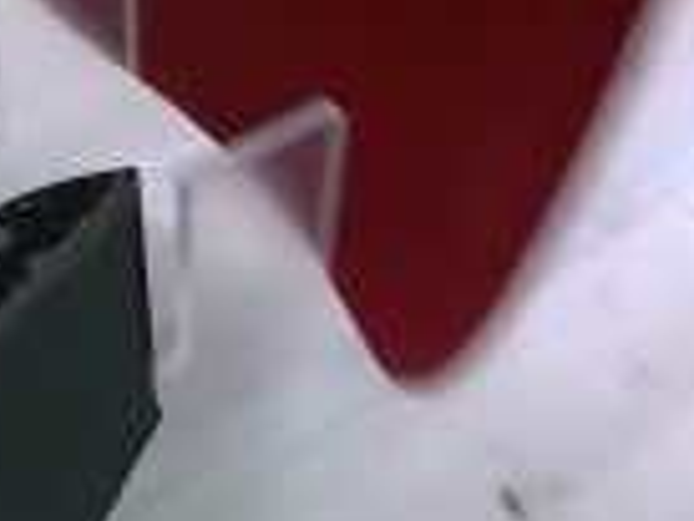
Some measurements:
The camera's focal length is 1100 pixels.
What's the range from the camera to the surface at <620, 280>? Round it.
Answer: roughly 24 centimeters
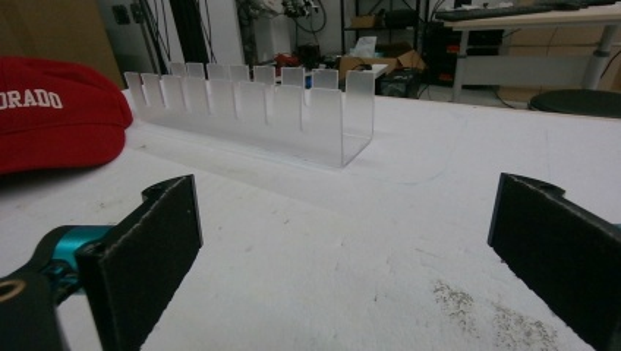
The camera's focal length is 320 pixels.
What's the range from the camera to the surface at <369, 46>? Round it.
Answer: roughly 278 centimeters
